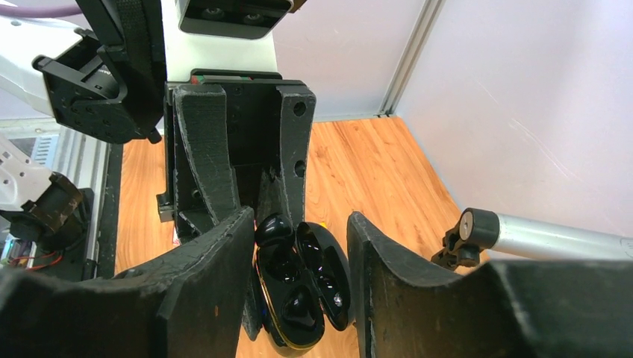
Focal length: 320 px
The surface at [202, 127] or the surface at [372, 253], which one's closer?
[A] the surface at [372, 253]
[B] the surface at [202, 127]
A

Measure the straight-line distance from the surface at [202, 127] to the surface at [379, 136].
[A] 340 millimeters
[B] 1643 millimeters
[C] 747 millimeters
C

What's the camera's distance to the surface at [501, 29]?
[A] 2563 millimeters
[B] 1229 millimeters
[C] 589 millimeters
C

